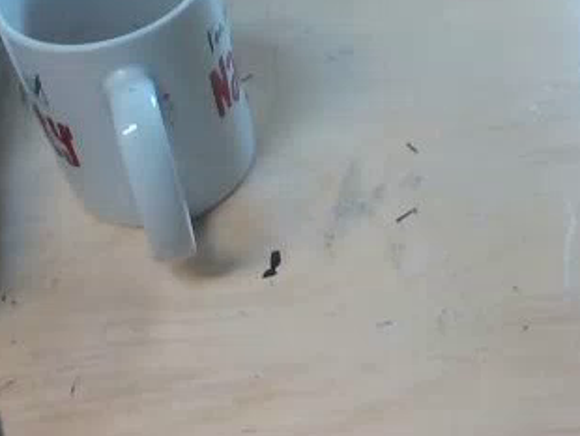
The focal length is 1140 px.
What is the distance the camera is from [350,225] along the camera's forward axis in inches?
17.67

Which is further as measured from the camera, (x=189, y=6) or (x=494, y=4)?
(x=494, y=4)

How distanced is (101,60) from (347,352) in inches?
5.27

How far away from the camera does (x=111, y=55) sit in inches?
15.50

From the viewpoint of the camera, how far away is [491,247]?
43.1 centimetres

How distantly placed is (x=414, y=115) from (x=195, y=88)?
10.8cm

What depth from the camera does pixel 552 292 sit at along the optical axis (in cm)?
41.3

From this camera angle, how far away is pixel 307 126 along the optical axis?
0.489m

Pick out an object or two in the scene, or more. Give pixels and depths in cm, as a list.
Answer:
- table [446,365]: 39.9 cm

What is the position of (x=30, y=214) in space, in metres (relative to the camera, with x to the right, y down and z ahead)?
(-0.108, -0.002, 0.478)

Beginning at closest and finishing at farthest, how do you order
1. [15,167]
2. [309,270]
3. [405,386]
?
[405,386] → [309,270] → [15,167]

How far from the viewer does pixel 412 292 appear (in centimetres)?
42.2

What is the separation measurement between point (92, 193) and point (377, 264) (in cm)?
11.7

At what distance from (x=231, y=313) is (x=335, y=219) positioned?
58 millimetres

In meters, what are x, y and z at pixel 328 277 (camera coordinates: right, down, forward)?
(0.015, 0.023, 0.432)

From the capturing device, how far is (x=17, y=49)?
40.7 cm

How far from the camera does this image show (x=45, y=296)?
447mm

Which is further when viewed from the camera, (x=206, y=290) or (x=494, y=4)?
(x=494, y=4)
